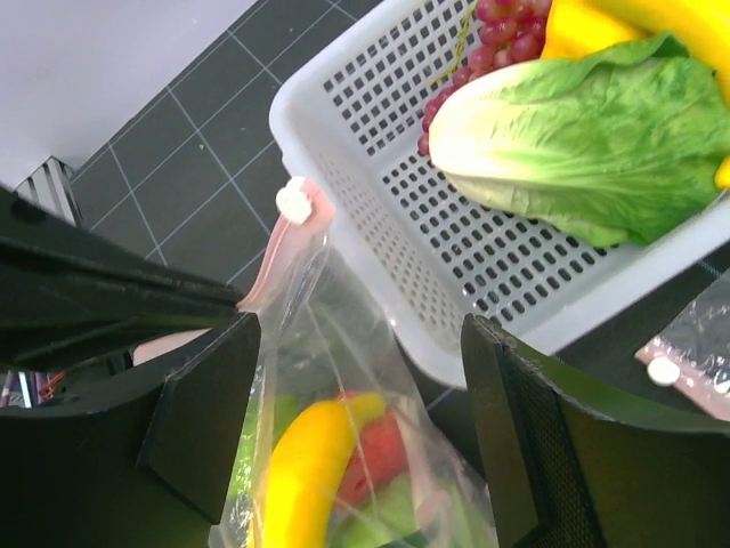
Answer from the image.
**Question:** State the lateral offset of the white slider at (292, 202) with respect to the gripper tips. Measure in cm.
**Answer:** 2.5 to the left

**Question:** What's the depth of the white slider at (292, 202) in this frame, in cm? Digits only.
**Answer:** 16.9

